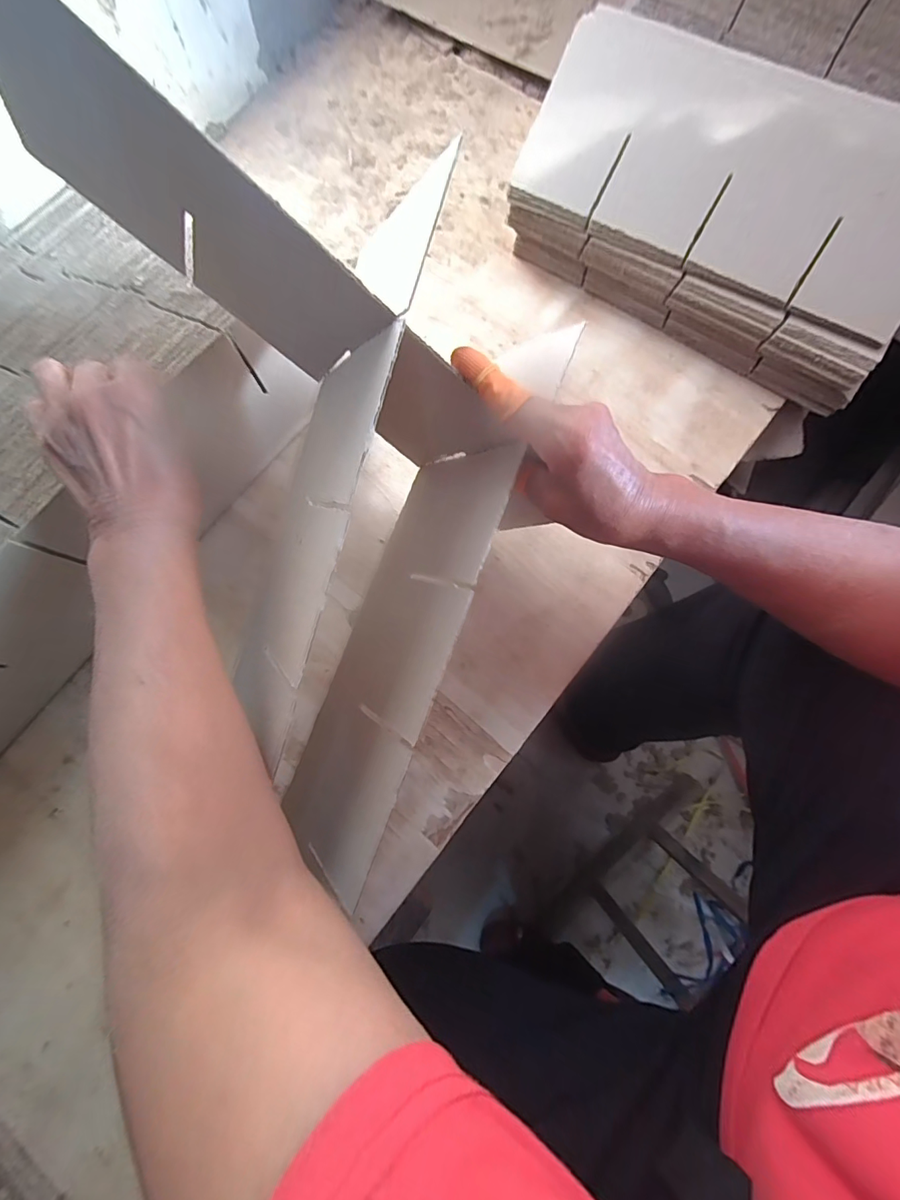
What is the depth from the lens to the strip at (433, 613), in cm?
31.5
